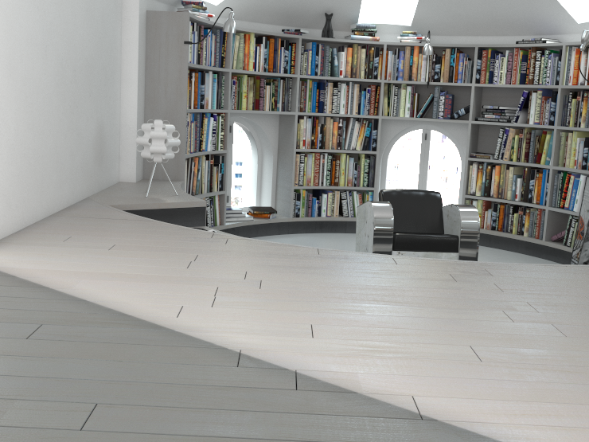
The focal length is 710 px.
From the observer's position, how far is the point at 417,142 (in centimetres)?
3204

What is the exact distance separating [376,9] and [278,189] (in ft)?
7.17

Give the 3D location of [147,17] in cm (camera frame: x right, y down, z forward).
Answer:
(-118, -163, 561)

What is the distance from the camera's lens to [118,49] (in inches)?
209

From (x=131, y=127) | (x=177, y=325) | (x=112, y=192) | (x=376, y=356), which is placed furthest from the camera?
(x=131, y=127)

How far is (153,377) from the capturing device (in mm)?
1763

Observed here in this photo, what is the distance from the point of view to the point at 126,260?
9.72 ft

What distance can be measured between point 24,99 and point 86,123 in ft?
3.61

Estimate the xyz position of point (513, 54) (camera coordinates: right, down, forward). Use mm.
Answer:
(2178, -1654, 7013)

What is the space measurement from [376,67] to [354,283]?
198 inches

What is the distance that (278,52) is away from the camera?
23.2ft

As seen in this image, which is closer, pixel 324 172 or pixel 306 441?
pixel 306 441

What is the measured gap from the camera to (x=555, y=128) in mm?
6696

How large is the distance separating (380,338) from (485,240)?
5.46m

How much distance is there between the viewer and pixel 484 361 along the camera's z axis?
2012 mm

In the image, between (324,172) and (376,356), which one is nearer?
(376,356)

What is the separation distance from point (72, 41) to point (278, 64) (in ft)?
10.6

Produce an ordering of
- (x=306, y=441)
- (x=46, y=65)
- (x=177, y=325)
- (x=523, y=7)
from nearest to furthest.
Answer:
(x=306, y=441)
(x=177, y=325)
(x=46, y=65)
(x=523, y=7)

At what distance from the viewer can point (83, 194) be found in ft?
15.0

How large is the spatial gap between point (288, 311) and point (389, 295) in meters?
0.47

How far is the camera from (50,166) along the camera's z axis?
388cm

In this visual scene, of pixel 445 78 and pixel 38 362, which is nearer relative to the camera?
pixel 38 362

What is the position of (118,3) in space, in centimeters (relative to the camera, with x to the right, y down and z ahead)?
(-131, -162, 520)
